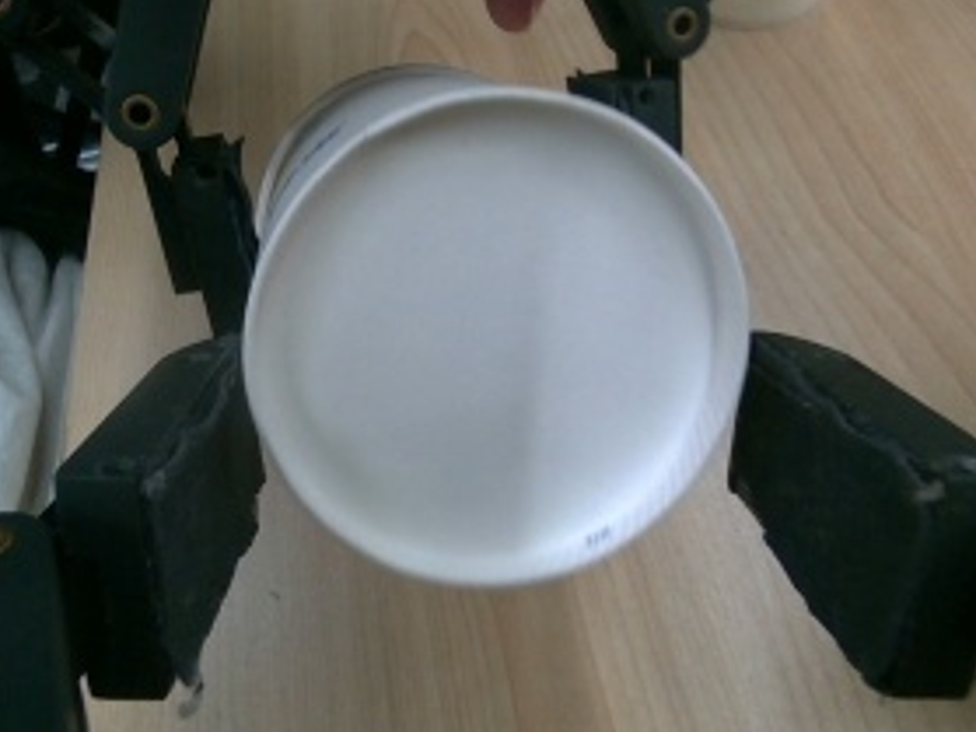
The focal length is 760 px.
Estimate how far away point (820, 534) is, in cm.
8.2
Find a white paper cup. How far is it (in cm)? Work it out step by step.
Location: (494, 341)
Opposite edges: (248, 303), (742, 360)
Span in pixels = √((742 - 248)² + (360 - 303)²) = 497 px
True span ≈ 5.4 cm
Depth = focal length · true span / span in pixels = 760 · 5.4 / 497 = 8.3 cm
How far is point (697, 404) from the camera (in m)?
0.086
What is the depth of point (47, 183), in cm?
28.9
